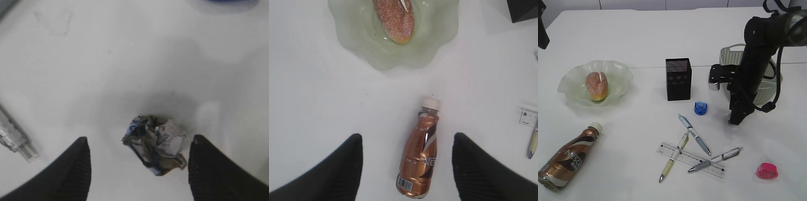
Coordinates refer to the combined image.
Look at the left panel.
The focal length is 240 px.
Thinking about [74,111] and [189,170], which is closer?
[189,170]

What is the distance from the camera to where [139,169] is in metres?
0.158

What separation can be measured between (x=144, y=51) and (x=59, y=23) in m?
0.049

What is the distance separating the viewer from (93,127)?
5.98 inches

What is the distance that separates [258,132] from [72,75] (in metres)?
0.115

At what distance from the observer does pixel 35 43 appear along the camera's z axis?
0.460 feet

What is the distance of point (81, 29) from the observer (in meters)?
0.135

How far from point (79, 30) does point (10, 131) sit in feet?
0.243

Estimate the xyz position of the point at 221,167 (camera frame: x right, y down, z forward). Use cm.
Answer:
(3.1, 2.4, 8.7)

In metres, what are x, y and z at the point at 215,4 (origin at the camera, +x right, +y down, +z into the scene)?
(0.042, -0.051, 0.125)

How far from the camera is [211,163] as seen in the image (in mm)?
91

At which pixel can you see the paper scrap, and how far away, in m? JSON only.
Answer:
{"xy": [156, 142], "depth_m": 0.130}

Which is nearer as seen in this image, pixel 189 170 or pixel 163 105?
pixel 189 170

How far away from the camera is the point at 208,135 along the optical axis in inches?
5.77

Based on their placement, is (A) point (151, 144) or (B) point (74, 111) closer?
(A) point (151, 144)

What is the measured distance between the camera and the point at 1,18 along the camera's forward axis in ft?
0.453

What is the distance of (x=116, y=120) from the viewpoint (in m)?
0.149
